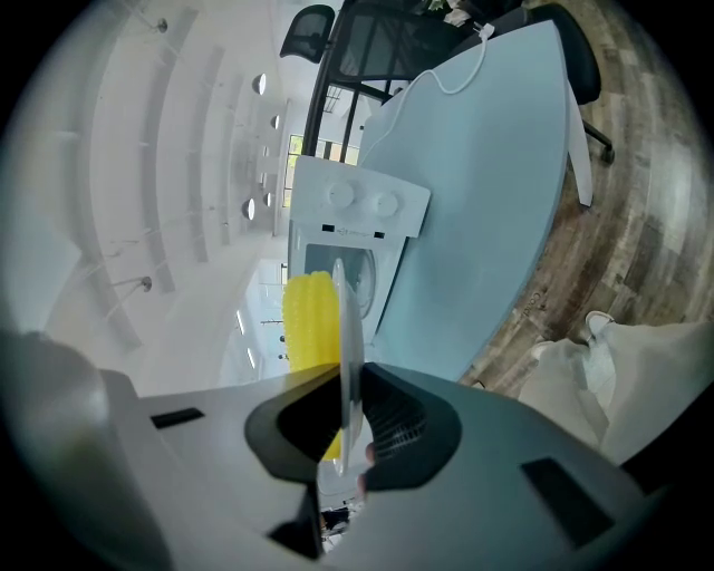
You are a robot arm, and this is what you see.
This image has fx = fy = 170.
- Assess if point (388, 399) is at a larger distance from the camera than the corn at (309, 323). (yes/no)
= no
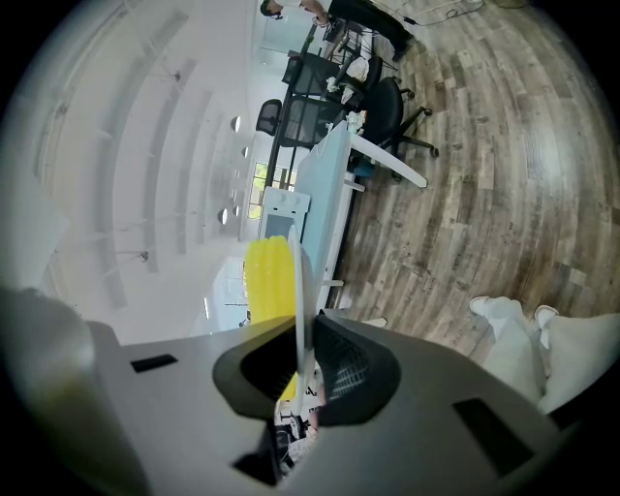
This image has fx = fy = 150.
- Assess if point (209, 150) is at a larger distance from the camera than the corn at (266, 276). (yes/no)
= yes
